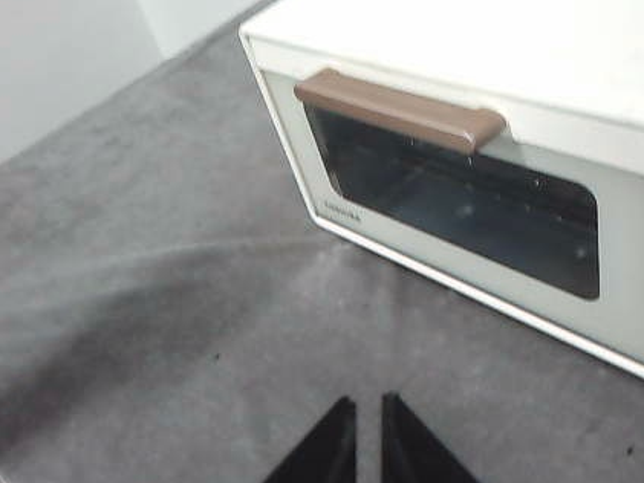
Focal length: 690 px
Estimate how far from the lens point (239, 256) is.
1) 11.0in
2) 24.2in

2

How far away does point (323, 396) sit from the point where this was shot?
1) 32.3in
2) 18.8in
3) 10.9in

2

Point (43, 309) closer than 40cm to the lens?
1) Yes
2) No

2

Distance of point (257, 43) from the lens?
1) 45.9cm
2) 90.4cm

1

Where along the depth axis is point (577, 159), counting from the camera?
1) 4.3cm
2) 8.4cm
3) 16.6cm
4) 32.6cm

4

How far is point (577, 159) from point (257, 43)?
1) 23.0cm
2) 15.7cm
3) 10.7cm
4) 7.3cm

1

